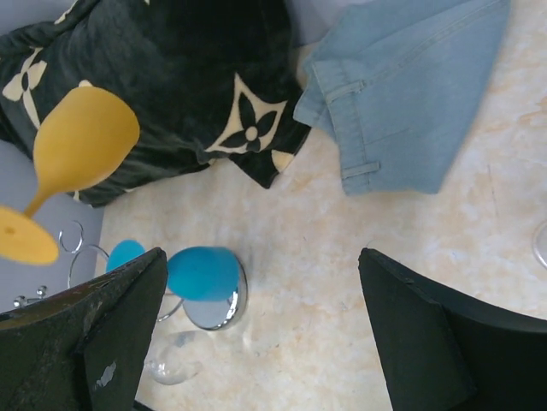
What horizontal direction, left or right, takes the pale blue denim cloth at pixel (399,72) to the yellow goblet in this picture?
Left.
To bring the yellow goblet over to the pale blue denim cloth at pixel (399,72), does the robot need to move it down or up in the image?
Up.
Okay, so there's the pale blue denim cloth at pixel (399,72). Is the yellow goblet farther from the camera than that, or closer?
Closer.
